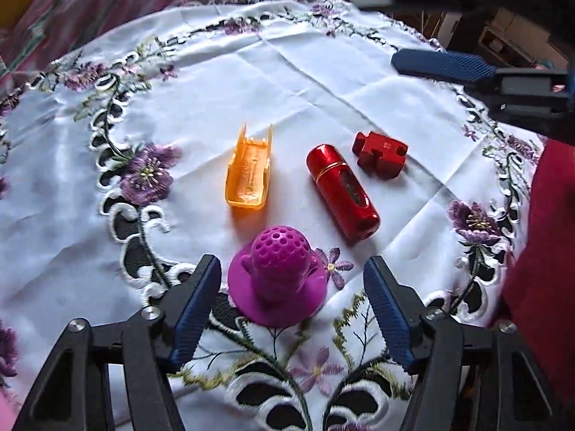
the orange plastic clip at pixel [249, 171] / the purple perforated cap at pixel [277, 282] distance: 3.4 inches
the embroidered tablecloth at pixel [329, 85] vs the orange plastic clip farther: the embroidered tablecloth
depth of the purple perforated cap: 4.7 inches
grip width for the red metal cylinder: 1.1 inches
